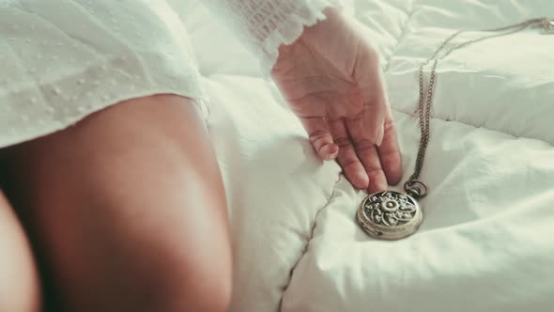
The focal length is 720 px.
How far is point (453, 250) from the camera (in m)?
0.445
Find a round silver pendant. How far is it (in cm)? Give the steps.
Location: (390, 215)
Edges: (356, 214), (423, 215)
Size in pixels = √((423 − 356)² + (215 − 214)²) = 67 px
Physical size ≈ 4.6 cm
Depth = focal length × physical size ÷ size in pixels = 720 × 4.6 ÷ 67 = 49.4 cm
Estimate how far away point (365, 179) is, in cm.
53.7
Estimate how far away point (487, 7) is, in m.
0.700
